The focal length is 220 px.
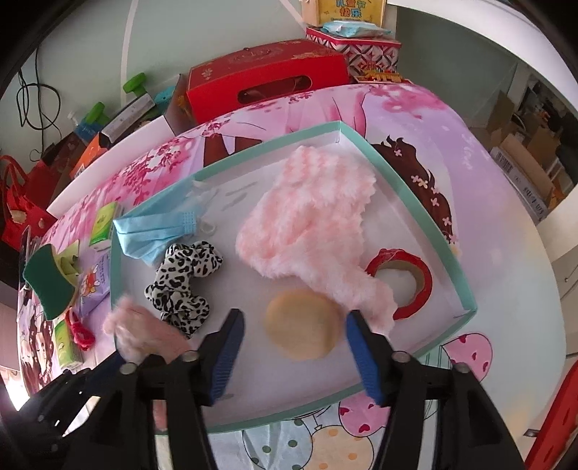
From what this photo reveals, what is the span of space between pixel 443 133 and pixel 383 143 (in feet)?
0.36

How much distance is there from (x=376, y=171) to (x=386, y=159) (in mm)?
38

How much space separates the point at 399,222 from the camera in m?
0.18

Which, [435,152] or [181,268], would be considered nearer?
[181,268]

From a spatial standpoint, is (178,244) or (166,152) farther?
(166,152)

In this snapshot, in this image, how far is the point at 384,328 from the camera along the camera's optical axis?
0.12 metres

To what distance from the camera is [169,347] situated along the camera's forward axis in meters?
0.13

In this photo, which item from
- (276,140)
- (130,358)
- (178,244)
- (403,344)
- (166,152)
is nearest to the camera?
(130,358)

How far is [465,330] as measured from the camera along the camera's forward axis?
0.14 meters

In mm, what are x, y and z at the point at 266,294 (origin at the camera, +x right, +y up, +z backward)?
(-20, -31, -172)

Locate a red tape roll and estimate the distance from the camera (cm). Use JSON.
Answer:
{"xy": [415, 282], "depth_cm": 15.8}

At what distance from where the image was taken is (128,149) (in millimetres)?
290

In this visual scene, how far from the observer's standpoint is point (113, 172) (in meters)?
0.31

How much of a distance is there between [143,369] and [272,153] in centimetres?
21.9

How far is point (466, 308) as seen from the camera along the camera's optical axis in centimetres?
12.8

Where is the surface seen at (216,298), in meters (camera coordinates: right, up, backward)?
(-0.064, -0.036, -0.176)

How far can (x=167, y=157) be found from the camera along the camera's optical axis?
0.27 m

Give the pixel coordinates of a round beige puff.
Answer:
[303,324]

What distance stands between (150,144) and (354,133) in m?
0.35
